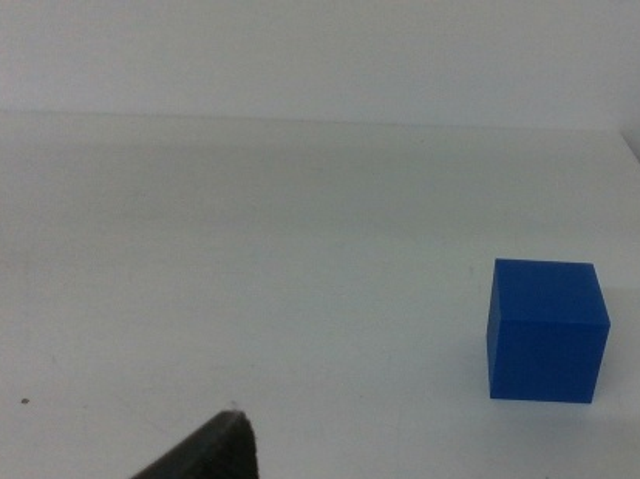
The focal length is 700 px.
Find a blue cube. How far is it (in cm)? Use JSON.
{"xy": [548, 328], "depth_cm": 30.6}
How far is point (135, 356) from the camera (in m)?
0.346
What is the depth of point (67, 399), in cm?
31.9
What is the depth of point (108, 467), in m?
0.289
